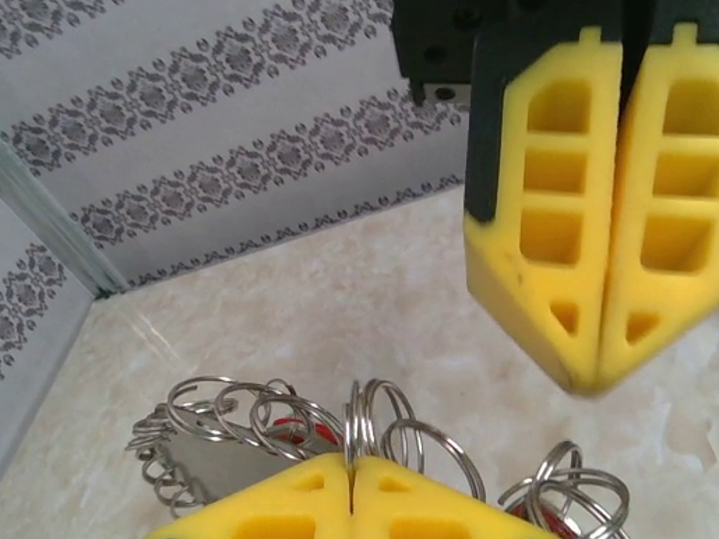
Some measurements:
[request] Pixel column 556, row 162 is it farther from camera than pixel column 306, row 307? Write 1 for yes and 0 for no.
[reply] 0
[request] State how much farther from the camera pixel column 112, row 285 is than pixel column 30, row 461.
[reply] approx. 26.8 cm
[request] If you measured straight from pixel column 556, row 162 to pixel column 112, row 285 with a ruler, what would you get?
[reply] approx. 84.1 cm
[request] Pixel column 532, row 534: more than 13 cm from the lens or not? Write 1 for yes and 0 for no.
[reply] 0
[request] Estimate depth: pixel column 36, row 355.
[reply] approx. 69.6 cm
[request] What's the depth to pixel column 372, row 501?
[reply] approx. 7.3 cm
